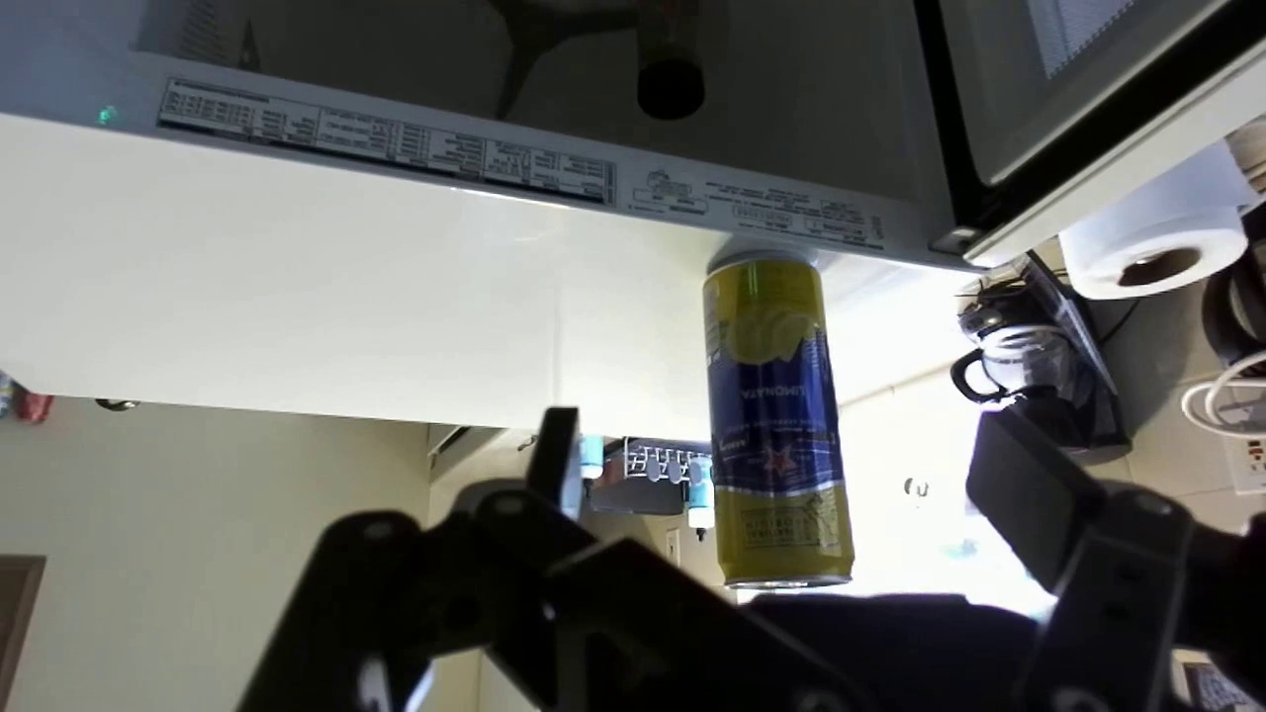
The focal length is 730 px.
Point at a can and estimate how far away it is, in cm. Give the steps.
Pixel: (784, 535)
Edge pixels: (711, 425), (837, 415)
Size in the image = √((837 − 711)² + (425 − 415)²) = 126 px
Physical size ≈ 5.4 cm
Distance = focal length × physical size ÷ size in the image = 730 × 5.4 ÷ 126 = 31.3 cm
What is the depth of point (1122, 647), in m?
0.078
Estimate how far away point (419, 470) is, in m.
2.510
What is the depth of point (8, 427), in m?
1.975
